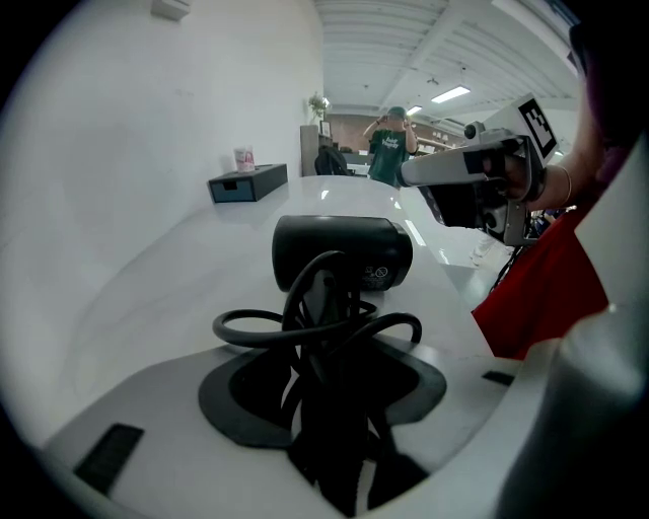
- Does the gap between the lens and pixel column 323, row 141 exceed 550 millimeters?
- Yes
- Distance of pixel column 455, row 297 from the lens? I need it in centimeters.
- 14.8 centimeters.
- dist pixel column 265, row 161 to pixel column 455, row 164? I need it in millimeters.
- roughly 783 millimeters
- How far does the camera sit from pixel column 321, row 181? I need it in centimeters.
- About 54.6 centimeters.
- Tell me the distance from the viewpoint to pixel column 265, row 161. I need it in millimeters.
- Estimated at 636 millimeters.
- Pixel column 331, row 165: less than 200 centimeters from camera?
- Yes
